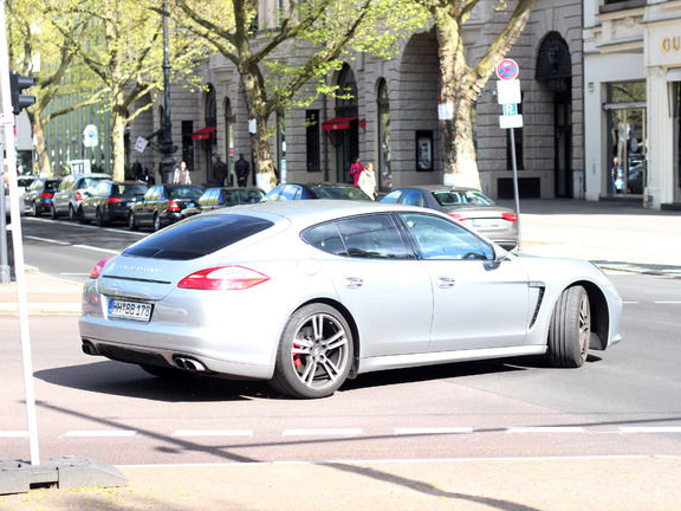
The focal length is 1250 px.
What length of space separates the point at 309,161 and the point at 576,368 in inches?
1913

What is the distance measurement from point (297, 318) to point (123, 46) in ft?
146

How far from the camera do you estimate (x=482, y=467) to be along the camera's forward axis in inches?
258

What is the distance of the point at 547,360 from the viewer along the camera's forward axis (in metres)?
10.8

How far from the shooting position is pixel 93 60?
177 ft

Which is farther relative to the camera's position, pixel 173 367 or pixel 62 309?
pixel 62 309

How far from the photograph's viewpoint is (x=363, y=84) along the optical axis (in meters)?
52.5

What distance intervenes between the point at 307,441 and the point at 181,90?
216 feet

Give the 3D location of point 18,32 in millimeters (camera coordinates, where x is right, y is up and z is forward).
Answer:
(-14647, 10133, 56894)

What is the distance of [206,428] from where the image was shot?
316 inches

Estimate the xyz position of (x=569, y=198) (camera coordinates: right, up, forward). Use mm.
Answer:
(8140, 2040, 44377)

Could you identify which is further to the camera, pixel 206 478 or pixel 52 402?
pixel 52 402

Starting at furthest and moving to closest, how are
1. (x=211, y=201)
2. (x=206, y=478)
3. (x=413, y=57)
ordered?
(x=413, y=57)
(x=211, y=201)
(x=206, y=478)

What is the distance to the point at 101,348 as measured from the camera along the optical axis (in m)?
9.25

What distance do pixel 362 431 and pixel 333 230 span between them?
6.62ft

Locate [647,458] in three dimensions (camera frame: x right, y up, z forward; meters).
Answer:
(1.69, -1.11, 6.85)

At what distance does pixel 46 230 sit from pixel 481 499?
33.7 m

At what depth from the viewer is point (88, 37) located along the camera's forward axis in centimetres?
6341

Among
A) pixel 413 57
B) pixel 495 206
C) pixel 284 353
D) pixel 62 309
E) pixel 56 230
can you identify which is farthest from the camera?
pixel 413 57

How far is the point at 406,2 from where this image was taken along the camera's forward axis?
29.2 meters

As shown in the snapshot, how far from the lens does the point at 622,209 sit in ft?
118

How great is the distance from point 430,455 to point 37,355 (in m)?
5.60

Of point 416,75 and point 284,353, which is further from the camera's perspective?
point 416,75
